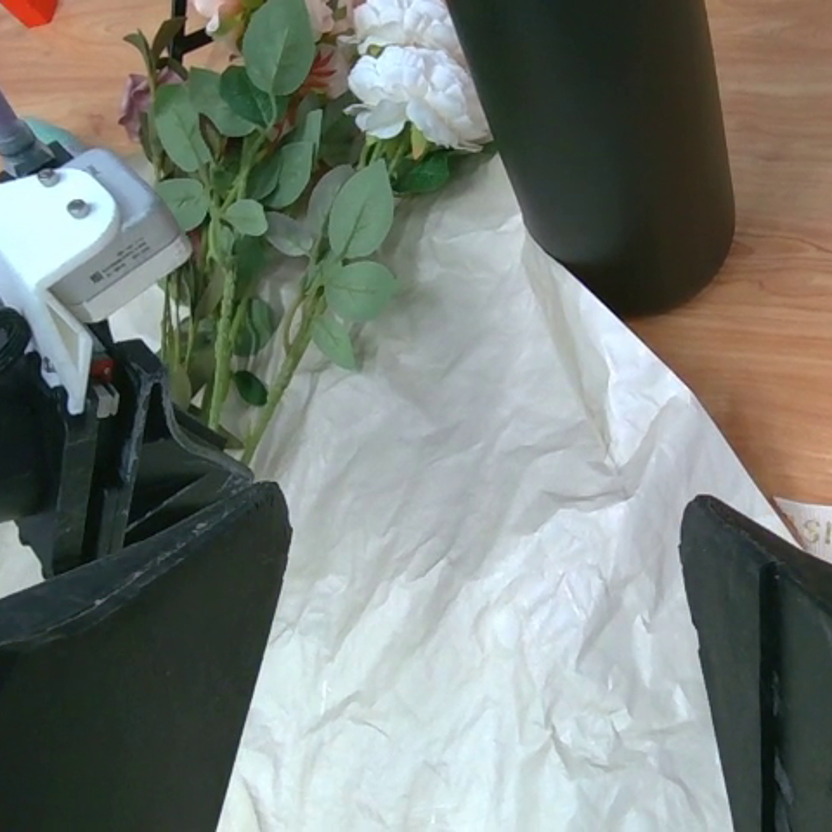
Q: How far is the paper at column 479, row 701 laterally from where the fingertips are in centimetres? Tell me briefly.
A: Looks like 0.7 centimeters left.
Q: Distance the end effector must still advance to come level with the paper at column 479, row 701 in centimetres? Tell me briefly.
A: 2.5 centimeters more.
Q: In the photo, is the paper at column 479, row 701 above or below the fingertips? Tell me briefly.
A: The paper at column 479, row 701 appears below the fingertips in the photo.
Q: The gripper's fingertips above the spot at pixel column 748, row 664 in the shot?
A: Yes.
